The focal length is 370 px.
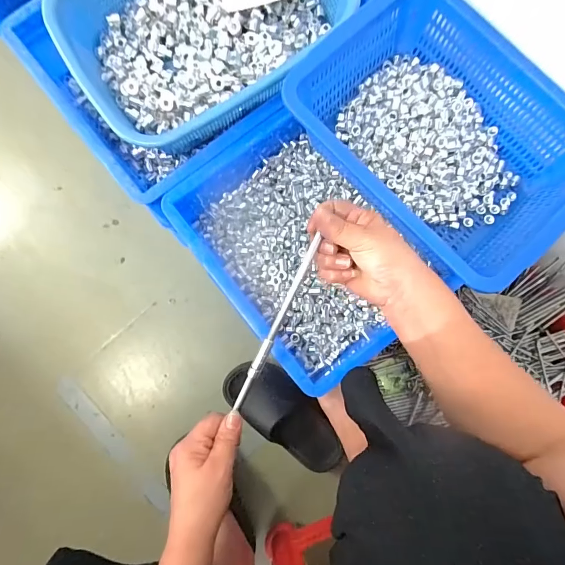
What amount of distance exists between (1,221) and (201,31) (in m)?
0.604

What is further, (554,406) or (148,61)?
(148,61)

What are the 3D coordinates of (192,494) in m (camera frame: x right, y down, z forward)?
(-0.082, 0.195, 0.335)

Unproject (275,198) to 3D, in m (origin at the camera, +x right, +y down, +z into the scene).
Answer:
(-0.009, -0.116, 0.530)

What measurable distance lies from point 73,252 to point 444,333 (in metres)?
0.758

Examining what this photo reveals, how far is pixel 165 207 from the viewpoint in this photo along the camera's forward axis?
0.463 metres

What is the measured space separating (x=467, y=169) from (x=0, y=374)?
904 mm

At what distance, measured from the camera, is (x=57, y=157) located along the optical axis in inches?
32.41

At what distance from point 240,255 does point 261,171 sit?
0.397 feet

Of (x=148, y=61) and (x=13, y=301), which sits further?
(x=13, y=301)

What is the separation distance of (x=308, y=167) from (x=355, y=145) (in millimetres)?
72

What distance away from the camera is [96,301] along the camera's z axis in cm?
77.5

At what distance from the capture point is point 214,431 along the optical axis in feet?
1.216

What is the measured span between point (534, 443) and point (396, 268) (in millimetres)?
184

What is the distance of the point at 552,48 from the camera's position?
56.2 centimetres

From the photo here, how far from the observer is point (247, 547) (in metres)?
0.596

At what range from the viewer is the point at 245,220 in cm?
52.5

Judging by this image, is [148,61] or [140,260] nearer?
[148,61]

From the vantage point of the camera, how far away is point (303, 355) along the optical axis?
1.552ft

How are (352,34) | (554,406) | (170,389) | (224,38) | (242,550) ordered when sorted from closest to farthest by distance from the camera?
(554,406) < (352,34) < (224,38) < (242,550) < (170,389)

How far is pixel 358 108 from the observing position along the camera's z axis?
474mm

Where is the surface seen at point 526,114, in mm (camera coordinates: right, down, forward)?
(285, -195, 434)

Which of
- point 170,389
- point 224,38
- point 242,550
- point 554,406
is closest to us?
point 554,406
